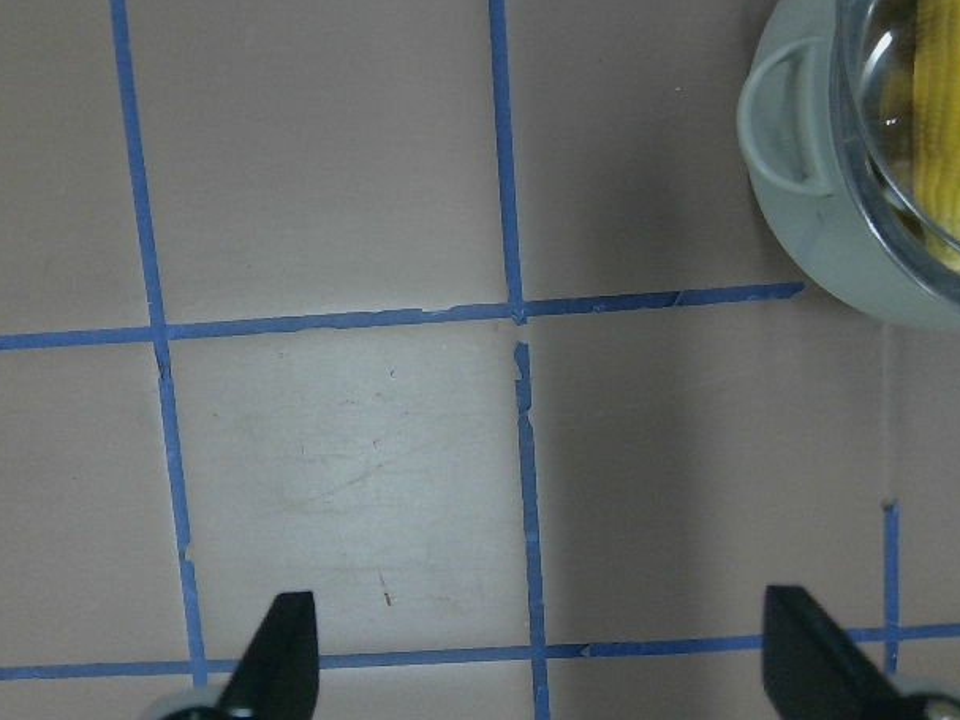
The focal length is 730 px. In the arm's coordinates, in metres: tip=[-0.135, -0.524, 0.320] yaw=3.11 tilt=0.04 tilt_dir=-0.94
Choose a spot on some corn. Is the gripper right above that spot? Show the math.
Corn: pixel (944, 79)
Where the gripper would land: (513, 390)
Error right in the picture ≈ 0.222 m
Error up in the picture ≈ 0.168 m
Picture right, in the arm's axes = (cos(yaw), sin(yaw)) = (cos(3.11), sin(3.11)) = (-1.000, 0.032)
Picture up, in the arm's axes = (-sin(yaw), cos(yaw)) = (-0.032, -1.000)
Move = error right × picture right + error up × picture up = 0.222 × (-1.000, 0.032) + 0.168 × (-0.032, -1.000) = (-0.227, -0.161) m
Goal = tip + move = (-0.135, -0.524) + (-0.227, -0.161) = (-0.362, -0.685) m
Length of the move = √((-0.227)² + (-0.161)²) = 0.278 m
Lined up (within 0.02 m)? 0.278 ≥ 0.02, so no
